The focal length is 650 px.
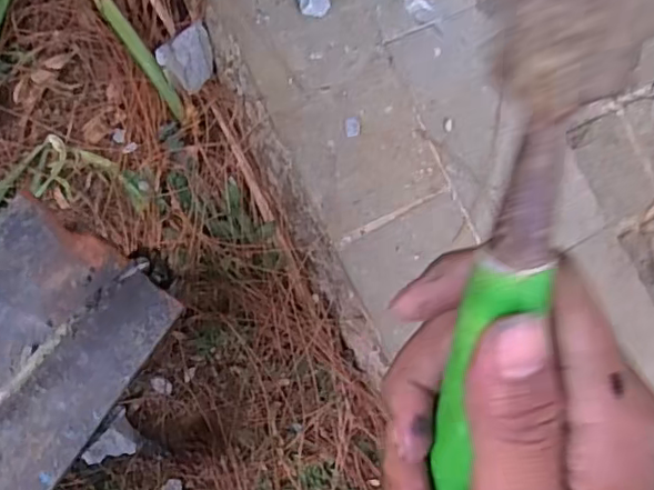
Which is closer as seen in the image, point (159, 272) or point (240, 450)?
point (159, 272)

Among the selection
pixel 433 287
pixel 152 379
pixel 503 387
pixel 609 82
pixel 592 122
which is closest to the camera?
pixel 609 82

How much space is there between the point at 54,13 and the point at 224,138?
0.161 metres

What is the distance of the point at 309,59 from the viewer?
50.1cm

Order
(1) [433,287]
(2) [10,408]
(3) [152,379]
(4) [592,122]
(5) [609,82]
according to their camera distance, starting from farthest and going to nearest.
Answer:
1. (4) [592,122]
2. (3) [152,379]
3. (2) [10,408]
4. (1) [433,287]
5. (5) [609,82]

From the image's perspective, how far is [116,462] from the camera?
475mm

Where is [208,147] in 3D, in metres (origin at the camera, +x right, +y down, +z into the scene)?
(-0.096, -0.076, 0.517)

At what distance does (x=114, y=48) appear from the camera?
50.7 cm

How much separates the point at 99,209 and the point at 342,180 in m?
0.188

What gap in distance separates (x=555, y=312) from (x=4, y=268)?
239 millimetres

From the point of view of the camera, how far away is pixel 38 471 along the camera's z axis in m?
0.282

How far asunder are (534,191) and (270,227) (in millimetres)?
360

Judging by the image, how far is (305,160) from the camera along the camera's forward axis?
48.5 cm

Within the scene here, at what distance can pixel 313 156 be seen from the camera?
487 mm

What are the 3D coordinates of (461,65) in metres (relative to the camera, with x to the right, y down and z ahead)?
(0.092, -0.129, 0.539)

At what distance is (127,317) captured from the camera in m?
0.305

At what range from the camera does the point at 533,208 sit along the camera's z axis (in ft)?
0.589

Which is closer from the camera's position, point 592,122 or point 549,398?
point 549,398

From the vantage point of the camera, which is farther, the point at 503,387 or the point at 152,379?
the point at 152,379

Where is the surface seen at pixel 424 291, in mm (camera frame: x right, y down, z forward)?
(28, 15, 208)

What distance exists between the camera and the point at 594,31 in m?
0.156

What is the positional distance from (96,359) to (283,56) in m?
0.283

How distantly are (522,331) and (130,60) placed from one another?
1.380 ft
